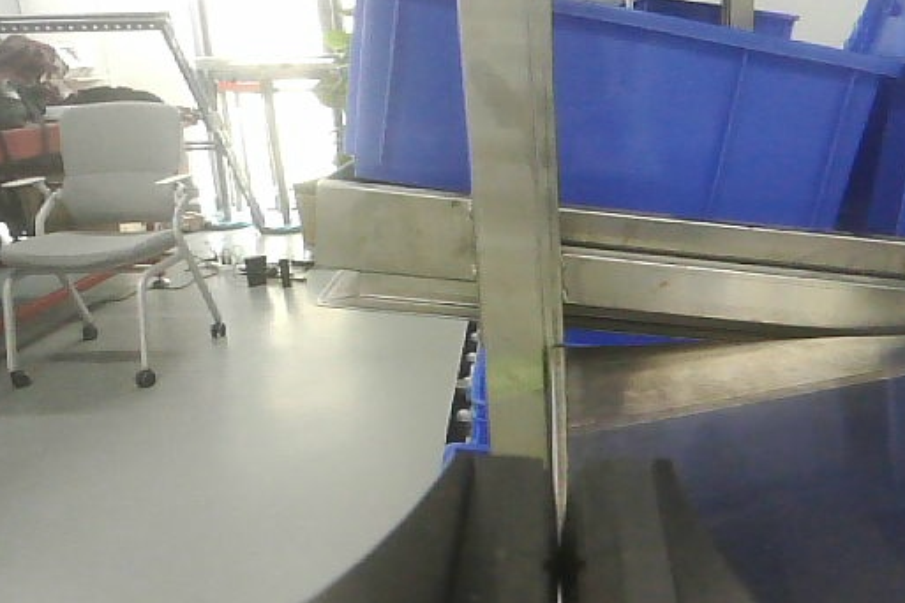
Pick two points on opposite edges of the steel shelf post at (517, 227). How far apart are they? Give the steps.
Real size ≈ 6.1 cm
Edge pixels: (474, 230), (558, 225)
Size in the image = √((558 − 474)² + (230 − 225)²) = 84 px
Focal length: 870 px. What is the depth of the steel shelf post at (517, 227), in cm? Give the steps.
Distance = focal length × real size ÷ size in the image = 870 × 6.1 ÷ 84 = 63.2 cm
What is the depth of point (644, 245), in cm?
69.0
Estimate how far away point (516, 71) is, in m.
0.60
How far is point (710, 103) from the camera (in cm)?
74.0
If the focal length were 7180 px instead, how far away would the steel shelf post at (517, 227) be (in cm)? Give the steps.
Distance = focal length × real size ÷ size in the image = 7180 × 6.1 ÷ 84 = 521.4 cm
